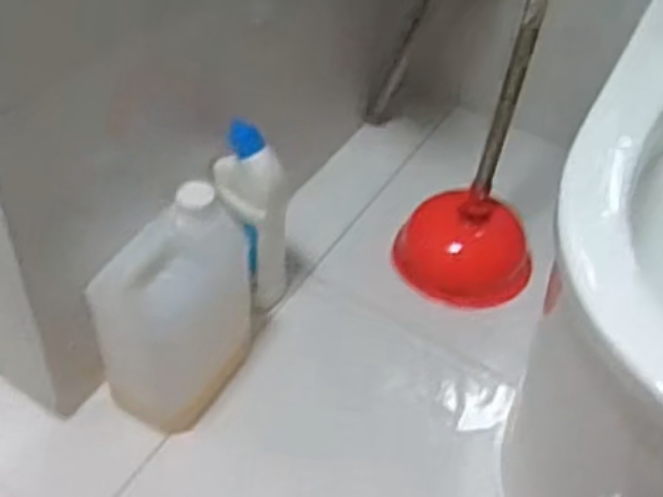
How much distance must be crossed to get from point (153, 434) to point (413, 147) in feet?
1.74

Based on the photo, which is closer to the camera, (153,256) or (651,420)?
(651,420)

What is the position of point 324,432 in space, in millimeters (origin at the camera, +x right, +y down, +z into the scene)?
(-8, 193, 933)

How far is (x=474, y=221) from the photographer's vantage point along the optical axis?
3.465 ft

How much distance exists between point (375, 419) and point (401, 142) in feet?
1.39

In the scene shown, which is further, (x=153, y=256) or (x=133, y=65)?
(x=133, y=65)

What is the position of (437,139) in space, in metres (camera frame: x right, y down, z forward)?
(0.143, -0.148, 1.206)

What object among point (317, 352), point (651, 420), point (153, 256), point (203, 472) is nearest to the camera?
point (651, 420)

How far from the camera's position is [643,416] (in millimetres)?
570

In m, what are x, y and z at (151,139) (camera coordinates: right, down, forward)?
(-0.203, -0.123, 0.978)

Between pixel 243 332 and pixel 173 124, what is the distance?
0.811ft

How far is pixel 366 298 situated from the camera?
104.2 centimetres

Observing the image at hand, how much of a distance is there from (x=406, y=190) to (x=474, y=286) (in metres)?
0.17

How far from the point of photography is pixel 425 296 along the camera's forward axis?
104.2cm

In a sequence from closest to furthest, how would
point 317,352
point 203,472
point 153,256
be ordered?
point 153,256 < point 203,472 < point 317,352

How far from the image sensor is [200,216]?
2.680 feet

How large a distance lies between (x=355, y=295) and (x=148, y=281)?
0.32m

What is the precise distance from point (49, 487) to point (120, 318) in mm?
193

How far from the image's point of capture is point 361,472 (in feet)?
3.00

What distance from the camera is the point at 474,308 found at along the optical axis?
1.02m

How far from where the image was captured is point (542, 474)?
822 millimetres

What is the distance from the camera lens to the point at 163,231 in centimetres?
79.8

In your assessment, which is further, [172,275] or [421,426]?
[421,426]
